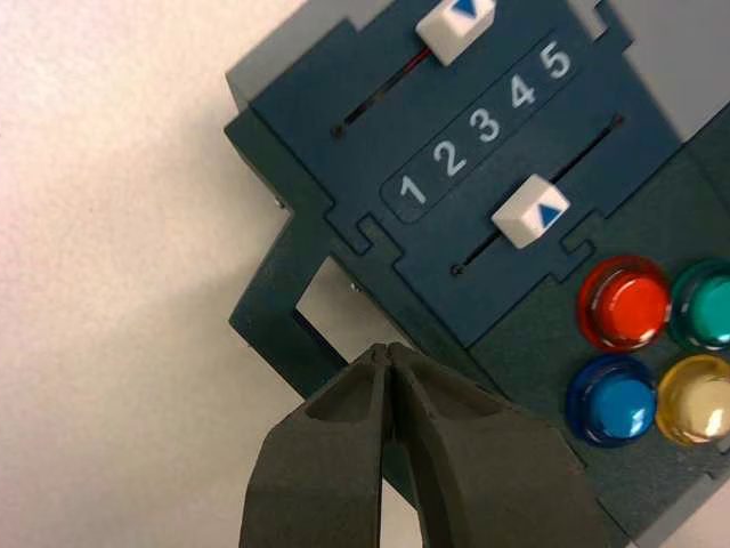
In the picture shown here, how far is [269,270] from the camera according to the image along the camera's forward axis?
5.69 inches

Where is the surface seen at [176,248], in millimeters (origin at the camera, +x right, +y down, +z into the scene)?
(-86, -12, 223)

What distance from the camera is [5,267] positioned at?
0.691ft

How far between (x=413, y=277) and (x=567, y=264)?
0.051 meters

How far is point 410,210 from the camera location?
5.87 inches

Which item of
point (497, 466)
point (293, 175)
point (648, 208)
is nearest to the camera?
point (497, 466)

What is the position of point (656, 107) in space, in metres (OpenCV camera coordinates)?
(0.094, -0.053, 0.159)

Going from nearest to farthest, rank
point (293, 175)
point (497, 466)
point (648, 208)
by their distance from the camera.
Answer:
point (497, 466), point (293, 175), point (648, 208)

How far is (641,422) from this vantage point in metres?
0.162

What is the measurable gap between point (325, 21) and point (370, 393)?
0.338 feet

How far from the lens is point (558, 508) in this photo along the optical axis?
0.070 meters

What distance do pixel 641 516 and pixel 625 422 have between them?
45mm

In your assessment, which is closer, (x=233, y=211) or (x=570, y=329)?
(x=570, y=329)

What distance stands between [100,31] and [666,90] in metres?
0.218

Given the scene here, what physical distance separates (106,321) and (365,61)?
0.165 m

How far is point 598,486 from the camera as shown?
174 millimetres

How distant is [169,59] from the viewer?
0.213 meters

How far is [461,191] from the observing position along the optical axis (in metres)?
0.151

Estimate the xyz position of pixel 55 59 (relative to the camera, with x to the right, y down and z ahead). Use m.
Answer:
(-0.131, -0.090, 0.204)

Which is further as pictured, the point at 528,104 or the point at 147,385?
the point at 147,385

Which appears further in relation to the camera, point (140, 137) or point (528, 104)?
point (140, 137)

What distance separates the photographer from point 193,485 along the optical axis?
238 millimetres

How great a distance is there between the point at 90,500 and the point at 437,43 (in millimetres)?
247
